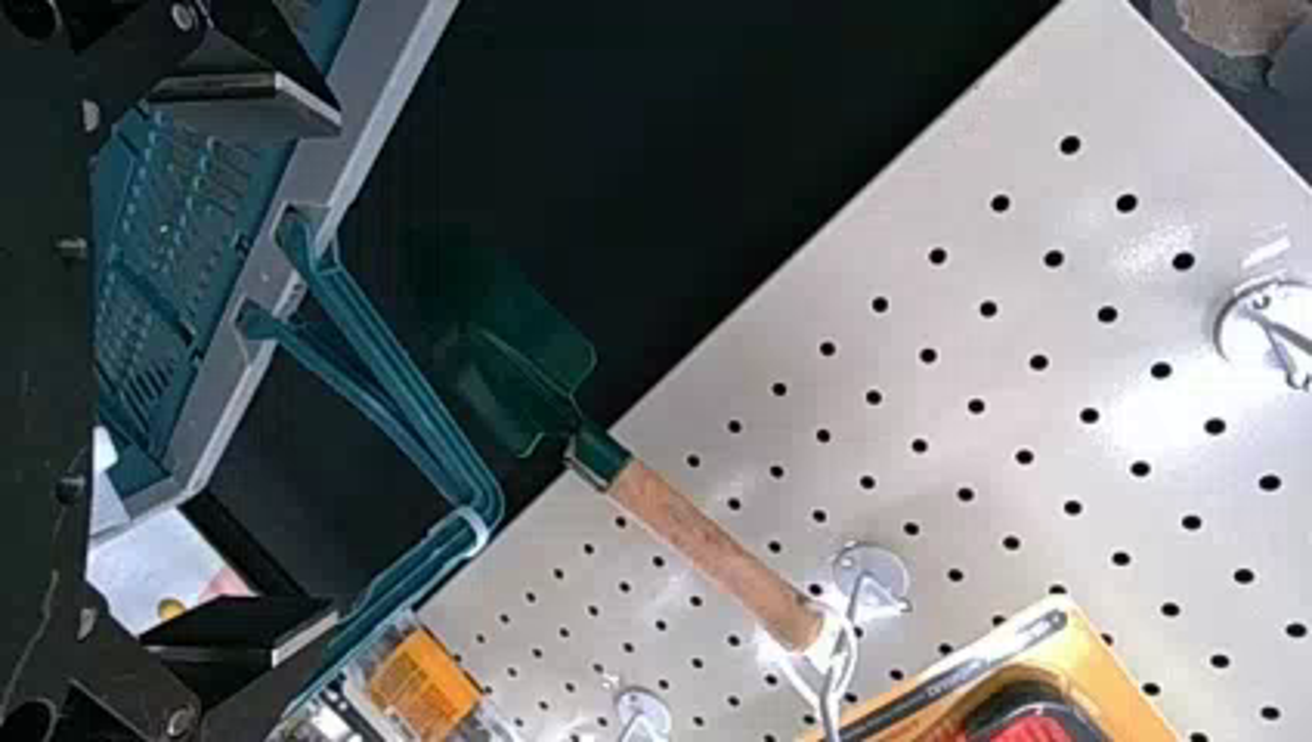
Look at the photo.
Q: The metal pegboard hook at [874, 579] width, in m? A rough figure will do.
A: about 0.03 m
